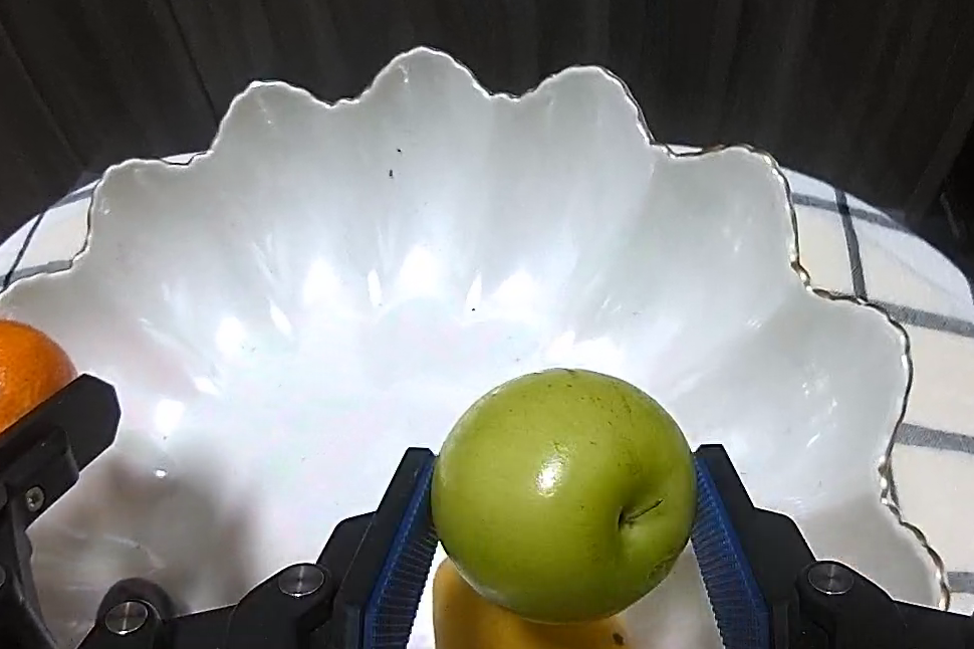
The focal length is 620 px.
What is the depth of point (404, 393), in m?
0.21
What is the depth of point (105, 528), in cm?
15.8
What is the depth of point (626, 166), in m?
0.20
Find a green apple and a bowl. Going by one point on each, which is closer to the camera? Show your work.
Green apple: at (561, 483), depth ≈ 9.4 cm
Bowl: at (293, 306), depth ≈ 21.8 cm
Depths: 9.4 < 21.8
Closer to the camera: green apple
